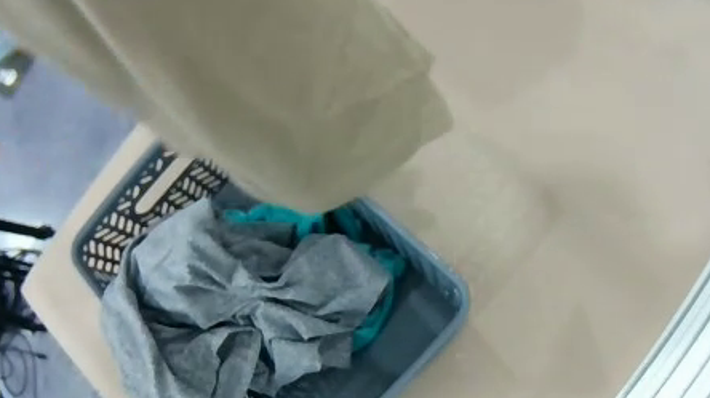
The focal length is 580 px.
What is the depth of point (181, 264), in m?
0.438
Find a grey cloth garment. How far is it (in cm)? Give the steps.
Pixel: (221, 312)
Edges: (119, 365), (351, 242)
Span in the image = sqrt((351 - 119)**2 + (365 - 242)**2) = 263 px
True span ~ 21.5 cm
Depth = focal length * true span / span in the image = 580 * 21.5 / 263 = 47.4 cm
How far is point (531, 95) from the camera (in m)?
0.540
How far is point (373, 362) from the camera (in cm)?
53.9
